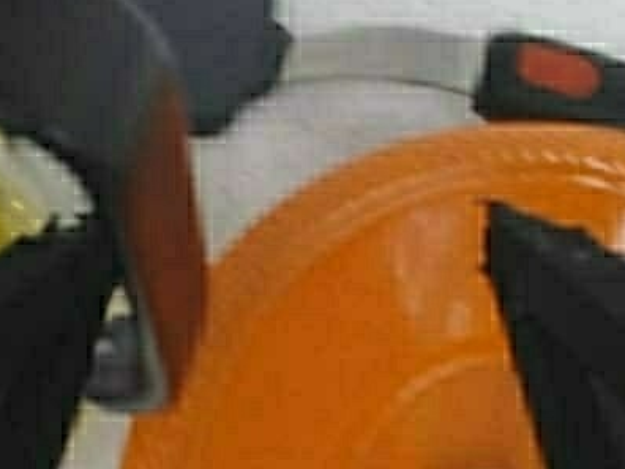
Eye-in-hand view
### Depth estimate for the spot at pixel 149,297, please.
Roughly 5.3 inches from the viewpoint.

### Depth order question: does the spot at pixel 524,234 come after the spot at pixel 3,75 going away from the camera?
Yes

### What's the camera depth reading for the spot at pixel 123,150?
Maybe 4.1 inches.

